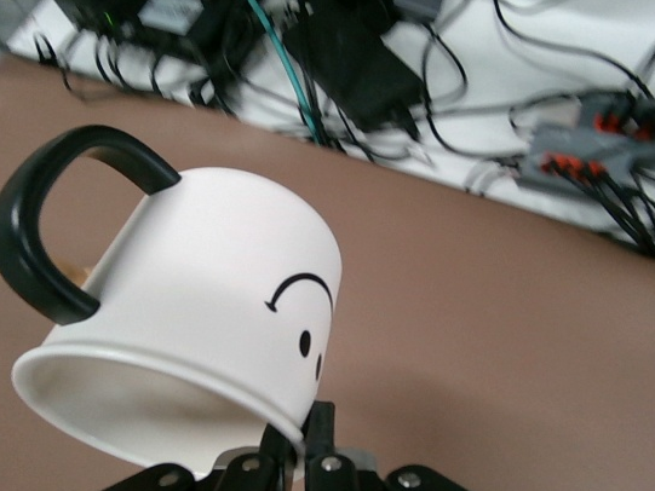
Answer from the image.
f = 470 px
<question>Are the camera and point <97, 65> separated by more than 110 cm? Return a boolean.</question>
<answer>false</answer>
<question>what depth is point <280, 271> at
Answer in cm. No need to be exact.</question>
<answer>15 cm</answer>
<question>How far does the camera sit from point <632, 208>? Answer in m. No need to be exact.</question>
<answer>0.44 m</answer>
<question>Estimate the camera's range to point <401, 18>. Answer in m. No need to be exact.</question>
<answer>0.61 m</answer>
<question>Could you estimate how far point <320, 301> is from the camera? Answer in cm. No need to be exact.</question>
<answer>16 cm</answer>
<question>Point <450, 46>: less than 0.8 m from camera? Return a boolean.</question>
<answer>true</answer>
